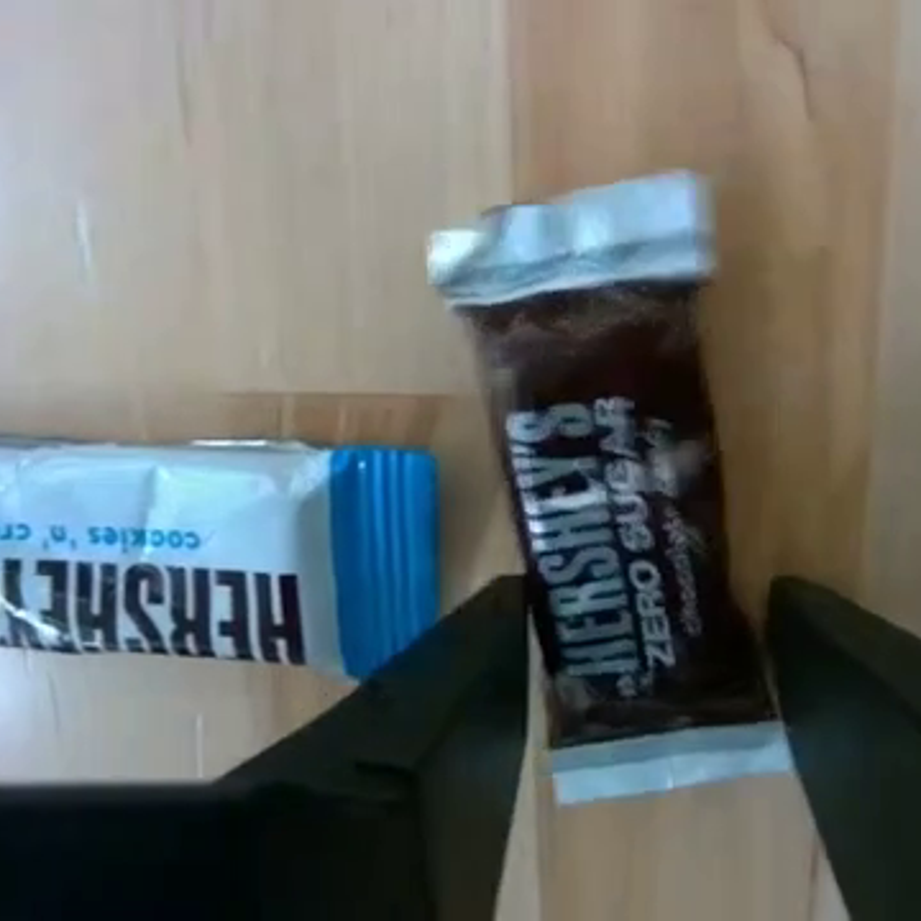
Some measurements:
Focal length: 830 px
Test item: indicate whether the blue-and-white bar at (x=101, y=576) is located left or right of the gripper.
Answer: left
